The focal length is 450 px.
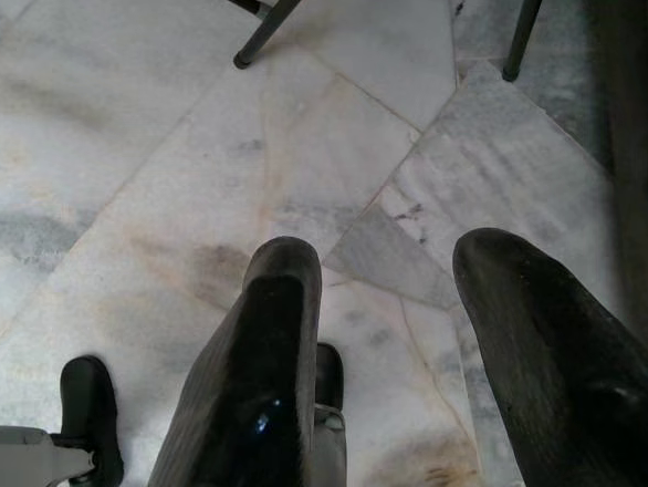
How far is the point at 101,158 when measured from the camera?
70.3 centimetres

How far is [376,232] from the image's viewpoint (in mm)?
682

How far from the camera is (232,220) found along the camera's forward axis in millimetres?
685

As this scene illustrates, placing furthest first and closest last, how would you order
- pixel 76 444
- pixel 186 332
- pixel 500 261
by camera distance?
pixel 186 332 > pixel 76 444 > pixel 500 261

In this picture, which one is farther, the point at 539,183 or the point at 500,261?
the point at 539,183

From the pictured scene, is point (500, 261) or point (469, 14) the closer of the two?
point (500, 261)

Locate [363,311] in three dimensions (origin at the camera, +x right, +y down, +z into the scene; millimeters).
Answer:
(59, 102, 670)

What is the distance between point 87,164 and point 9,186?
126mm

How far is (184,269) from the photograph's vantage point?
2.226 ft

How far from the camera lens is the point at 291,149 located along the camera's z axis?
69.6cm

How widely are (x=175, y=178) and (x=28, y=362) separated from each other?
34.4cm

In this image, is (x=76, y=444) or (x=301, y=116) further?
(x=301, y=116)

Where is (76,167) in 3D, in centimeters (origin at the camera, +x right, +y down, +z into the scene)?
(-38.5, -11.8, 70.3)

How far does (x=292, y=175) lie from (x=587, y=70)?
19.95 inches

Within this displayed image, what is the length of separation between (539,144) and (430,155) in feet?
0.571

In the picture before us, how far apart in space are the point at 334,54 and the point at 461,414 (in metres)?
0.584

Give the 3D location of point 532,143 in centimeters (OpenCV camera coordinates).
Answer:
(33.0, -15.8, 69.5)

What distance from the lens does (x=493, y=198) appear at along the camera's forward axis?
68.6cm

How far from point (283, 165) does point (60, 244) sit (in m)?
0.360

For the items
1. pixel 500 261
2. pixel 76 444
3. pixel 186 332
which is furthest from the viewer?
pixel 186 332

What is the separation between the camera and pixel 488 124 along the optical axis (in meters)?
0.699

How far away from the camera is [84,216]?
0.693 metres

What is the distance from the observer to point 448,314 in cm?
66.5
